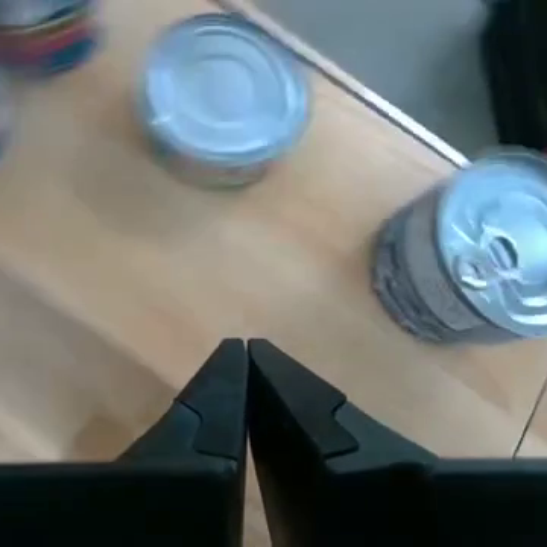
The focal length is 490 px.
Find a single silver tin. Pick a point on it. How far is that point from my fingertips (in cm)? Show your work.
Where the fingertips would meet: at (249, 359), depth ≈ 10.9 cm
Single silver tin: at (222, 99), depth ≈ 25.1 cm
Forward = object depth − fingertip depth = 25.1 − 10.9 = 14.2 cm
Right of the fingertips ≈ 0.0 cm
Down from the fingertips ≈ -10.9 cm
Straight-line distance = √(forward² + right² + down²) = √(14.2² + 0.0² + (-10.9)²) = 17.9 cm
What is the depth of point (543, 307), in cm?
20.9
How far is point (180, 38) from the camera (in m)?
0.256
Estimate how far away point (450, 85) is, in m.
1.384
